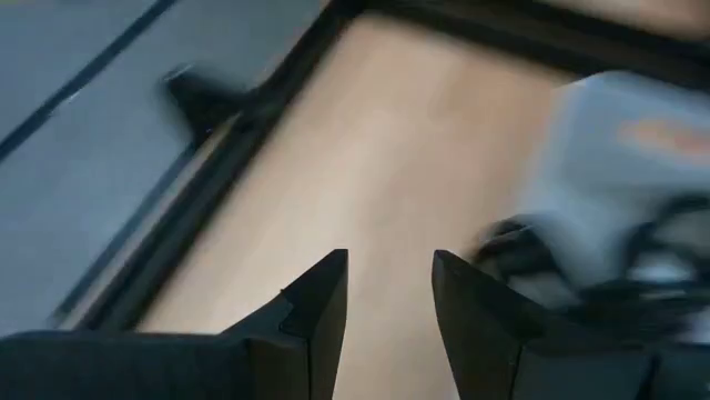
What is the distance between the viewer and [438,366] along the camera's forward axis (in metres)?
0.181

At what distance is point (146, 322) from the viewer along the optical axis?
18.4 cm

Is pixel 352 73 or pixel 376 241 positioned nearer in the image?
pixel 376 241

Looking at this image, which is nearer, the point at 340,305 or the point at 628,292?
the point at 340,305

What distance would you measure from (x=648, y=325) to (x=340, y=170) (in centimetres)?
18.3

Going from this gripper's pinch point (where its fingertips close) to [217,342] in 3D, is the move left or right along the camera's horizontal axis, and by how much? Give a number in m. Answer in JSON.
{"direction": "left", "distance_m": 0.024}

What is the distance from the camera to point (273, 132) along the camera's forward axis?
245mm

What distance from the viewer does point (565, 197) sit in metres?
0.225

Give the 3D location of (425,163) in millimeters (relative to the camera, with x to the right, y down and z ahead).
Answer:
(44, -26, 238)

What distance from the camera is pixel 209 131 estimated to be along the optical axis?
0.729ft

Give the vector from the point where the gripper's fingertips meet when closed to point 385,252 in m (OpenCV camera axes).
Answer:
(0.006, 0.009, 0.099)

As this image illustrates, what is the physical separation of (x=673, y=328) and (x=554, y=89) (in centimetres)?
18.1

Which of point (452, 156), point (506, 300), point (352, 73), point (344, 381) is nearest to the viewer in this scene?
point (506, 300)

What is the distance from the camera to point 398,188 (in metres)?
0.228

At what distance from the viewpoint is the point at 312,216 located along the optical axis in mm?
217

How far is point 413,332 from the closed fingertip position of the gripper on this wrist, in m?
0.094

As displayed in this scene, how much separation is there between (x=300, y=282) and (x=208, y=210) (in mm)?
153

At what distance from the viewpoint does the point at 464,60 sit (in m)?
0.286

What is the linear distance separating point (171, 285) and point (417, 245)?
0.456 ft

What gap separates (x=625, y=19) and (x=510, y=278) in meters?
0.266

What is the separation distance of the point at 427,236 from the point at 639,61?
9.10 inches

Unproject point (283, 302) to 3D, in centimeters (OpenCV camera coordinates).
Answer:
(-1.5, 1.9, 7.1)

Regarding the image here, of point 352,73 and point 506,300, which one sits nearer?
point 506,300

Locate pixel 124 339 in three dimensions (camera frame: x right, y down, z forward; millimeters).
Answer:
(-23, 13, 35)

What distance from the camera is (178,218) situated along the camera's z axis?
0.654 feet

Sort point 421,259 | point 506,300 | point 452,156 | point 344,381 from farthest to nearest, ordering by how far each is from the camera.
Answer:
point 452,156, point 421,259, point 344,381, point 506,300

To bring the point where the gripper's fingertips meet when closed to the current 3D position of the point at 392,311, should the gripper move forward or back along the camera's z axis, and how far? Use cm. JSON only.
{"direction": "forward", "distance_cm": 8.3}
